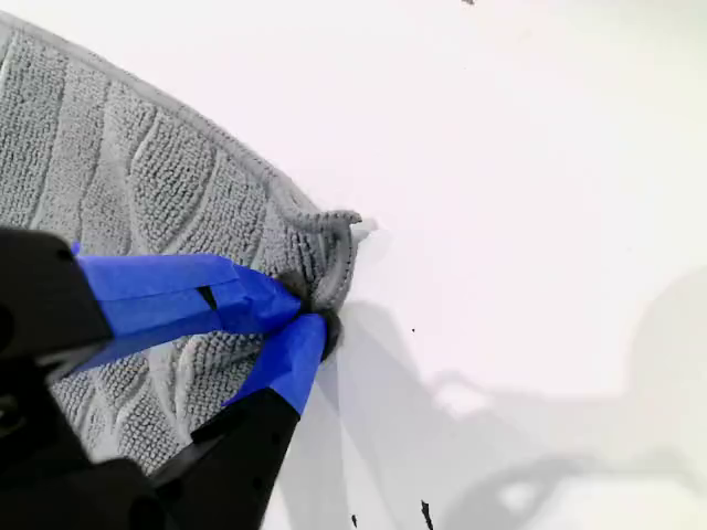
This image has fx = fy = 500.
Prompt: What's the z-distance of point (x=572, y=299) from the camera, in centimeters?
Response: Roughly 12.3 centimeters from the viewpoint.

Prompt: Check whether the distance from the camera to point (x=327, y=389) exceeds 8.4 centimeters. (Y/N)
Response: Y.

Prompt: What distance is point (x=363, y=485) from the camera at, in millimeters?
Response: Roughly 141 millimeters from the viewpoint.

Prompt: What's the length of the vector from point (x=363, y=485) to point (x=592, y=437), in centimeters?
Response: Roughly 6.2 centimeters in a straight line.

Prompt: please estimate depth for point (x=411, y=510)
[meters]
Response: About 0.135 meters.

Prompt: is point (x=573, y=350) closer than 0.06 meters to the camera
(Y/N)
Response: N.

